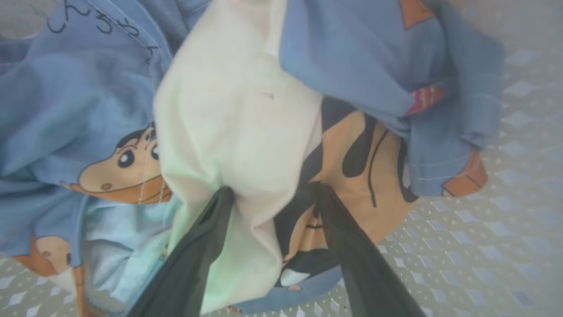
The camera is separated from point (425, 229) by 16.3cm.
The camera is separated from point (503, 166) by 16.4cm.
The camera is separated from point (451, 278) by 17.7cm.
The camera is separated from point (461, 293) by 18.1cm.
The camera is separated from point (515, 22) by 14.0cm.
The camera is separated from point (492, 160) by 16.0cm.
